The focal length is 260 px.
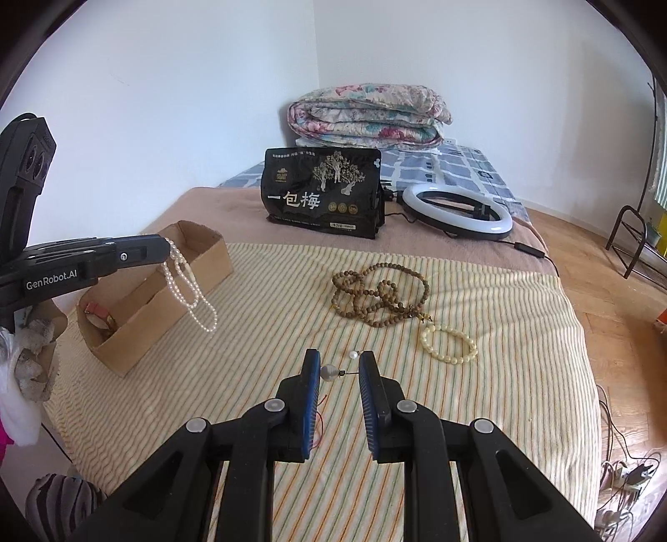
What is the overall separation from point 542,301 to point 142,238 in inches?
18.57

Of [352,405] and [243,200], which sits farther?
[243,200]

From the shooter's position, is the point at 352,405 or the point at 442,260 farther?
the point at 442,260

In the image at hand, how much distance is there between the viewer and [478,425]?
0.063m

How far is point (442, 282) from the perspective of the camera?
339 mm

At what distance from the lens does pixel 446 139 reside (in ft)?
4.153

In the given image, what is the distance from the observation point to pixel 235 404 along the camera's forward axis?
228mm

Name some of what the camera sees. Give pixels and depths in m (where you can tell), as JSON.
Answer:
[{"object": "pearl earring", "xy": [328, 372], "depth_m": 0.152}, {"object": "cardboard box", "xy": [138, 329], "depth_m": 0.249}, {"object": "striped bedspread", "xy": [507, 389], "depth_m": 0.214}, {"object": "pearl necklace", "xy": [191, 283]}]

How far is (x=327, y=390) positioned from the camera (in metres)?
0.238

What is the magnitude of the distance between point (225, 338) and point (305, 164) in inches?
12.83

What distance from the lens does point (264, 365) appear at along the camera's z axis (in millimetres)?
261

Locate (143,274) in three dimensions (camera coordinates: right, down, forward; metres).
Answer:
(-0.353, -0.027, 0.375)

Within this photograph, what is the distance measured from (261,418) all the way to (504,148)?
1.764 meters

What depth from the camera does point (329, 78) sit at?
3.961 feet

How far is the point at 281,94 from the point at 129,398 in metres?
1.321

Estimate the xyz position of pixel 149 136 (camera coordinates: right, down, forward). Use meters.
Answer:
(-0.520, -0.427, 0.476)

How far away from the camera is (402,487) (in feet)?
0.532

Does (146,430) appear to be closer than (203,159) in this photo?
Yes
